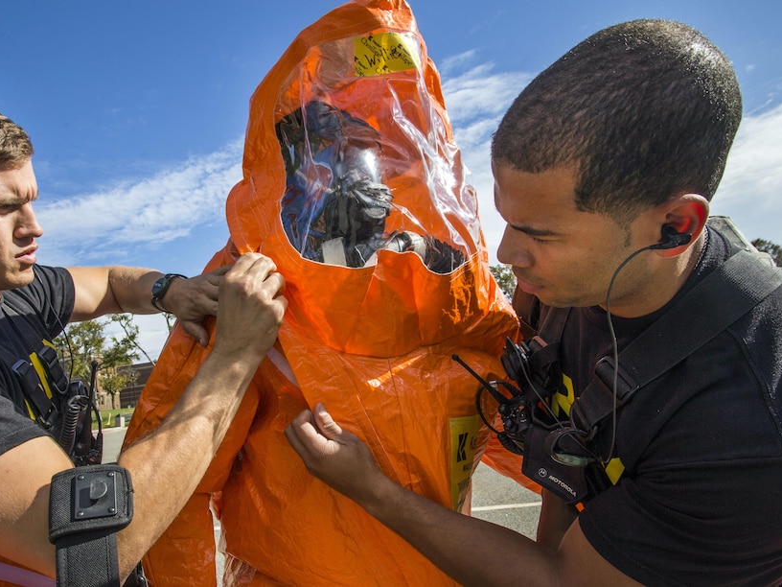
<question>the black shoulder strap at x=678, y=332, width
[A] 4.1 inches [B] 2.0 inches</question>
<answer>[B]</answer>
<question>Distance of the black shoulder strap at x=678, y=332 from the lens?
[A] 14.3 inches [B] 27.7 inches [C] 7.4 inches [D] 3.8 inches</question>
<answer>[B]</answer>
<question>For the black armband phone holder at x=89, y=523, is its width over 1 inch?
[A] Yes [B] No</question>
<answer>[A]</answer>
